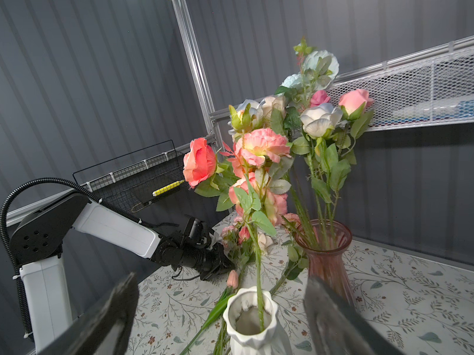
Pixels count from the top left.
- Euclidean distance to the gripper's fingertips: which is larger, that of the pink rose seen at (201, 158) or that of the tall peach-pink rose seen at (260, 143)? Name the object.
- the pink rose
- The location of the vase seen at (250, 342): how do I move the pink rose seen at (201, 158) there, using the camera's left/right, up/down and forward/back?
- 6.5 centimetres to the right; 20.1 centimetres down; 8.8 centimetres back
